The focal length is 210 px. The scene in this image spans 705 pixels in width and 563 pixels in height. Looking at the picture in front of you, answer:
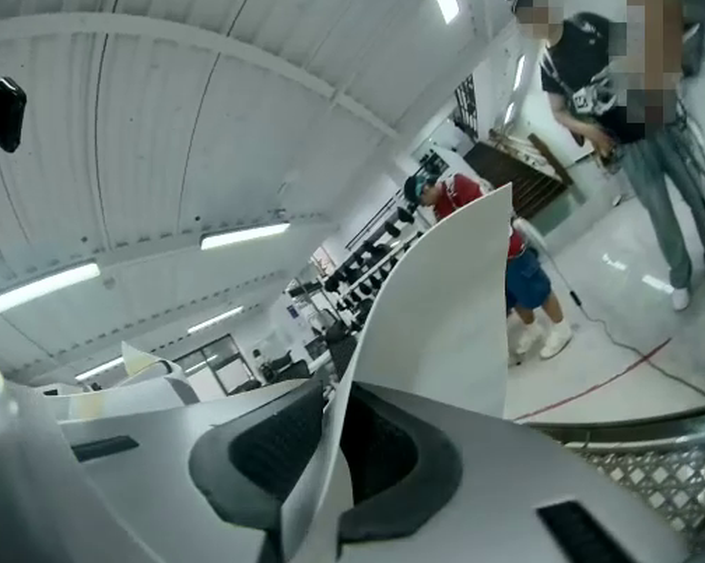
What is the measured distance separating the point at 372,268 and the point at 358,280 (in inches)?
13.06

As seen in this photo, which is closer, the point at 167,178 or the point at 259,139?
the point at 167,178

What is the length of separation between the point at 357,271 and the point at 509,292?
2.487 m

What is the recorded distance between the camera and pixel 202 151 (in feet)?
4.565

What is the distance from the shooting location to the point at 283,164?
7.291 ft

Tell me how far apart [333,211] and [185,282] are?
2.973 m

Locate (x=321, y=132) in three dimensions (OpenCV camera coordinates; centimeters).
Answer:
(-33.5, -175.2, 214.2)

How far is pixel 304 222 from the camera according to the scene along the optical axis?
3600 mm

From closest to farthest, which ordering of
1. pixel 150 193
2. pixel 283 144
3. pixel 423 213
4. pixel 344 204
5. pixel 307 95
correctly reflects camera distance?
pixel 150 193
pixel 307 95
pixel 283 144
pixel 423 213
pixel 344 204

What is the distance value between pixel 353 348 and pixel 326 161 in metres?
2.461

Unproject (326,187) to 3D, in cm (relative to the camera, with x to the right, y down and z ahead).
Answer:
(-40.7, -154.7, 328.4)

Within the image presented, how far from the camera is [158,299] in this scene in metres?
2.508

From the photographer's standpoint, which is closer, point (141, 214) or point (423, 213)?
point (141, 214)

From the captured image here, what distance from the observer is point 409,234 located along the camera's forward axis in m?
2.866

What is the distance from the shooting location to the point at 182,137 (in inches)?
45.57

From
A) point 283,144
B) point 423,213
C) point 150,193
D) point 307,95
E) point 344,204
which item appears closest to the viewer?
point 150,193

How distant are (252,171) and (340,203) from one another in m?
2.116

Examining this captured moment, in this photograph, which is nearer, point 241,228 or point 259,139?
point 259,139

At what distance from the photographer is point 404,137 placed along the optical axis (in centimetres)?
287.6

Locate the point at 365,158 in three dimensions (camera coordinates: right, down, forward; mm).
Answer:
(252, -2050, 3241)

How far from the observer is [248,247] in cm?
321.4

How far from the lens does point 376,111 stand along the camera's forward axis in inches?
92.03

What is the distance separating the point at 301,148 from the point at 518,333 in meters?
2.995
